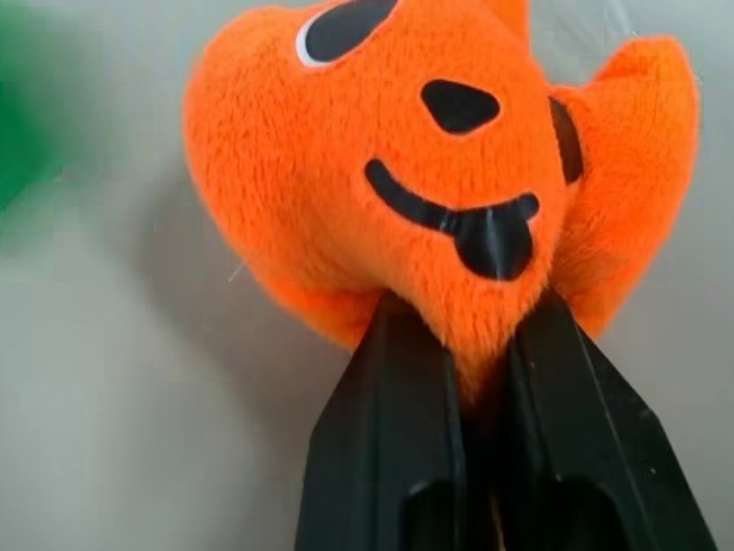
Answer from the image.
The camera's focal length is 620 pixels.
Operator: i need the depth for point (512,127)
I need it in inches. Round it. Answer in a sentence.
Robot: Point (512,127) appears at a camera distance of 3 inches.
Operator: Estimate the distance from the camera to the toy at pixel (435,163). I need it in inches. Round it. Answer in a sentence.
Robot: The toy at pixel (435,163) lies at roughly 3 inches from the camera.
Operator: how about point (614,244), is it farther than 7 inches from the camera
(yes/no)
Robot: No.
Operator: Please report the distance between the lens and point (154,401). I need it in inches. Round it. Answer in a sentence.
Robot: Seen from the camera, point (154,401) lies at a depth of 5 inches.
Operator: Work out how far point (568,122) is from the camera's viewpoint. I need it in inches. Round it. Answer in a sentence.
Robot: The z-distance from the camera to point (568,122) is 4 inches.
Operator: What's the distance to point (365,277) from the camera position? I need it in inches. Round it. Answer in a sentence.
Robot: Point (365,277) is at a depth of 3 inches.
